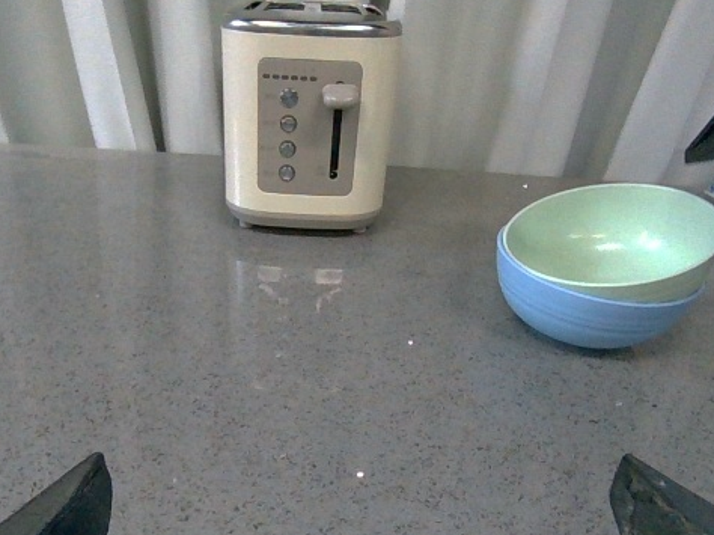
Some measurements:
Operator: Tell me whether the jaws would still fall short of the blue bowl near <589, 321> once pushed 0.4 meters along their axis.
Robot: no
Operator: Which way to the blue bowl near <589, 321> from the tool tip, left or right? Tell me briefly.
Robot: Going by the photo, right.
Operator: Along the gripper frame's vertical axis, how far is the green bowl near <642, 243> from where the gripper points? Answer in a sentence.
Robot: It's 0.085 meters down in the gripper's frame.
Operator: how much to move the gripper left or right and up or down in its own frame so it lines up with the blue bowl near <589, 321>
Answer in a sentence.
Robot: It's 0.174 meters right and 0.103 meters down in the gripper's frame.
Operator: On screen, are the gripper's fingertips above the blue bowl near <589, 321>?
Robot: No.
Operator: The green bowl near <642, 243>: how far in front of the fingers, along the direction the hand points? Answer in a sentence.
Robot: It's 0.348 meters.
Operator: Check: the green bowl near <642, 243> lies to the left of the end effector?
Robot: no
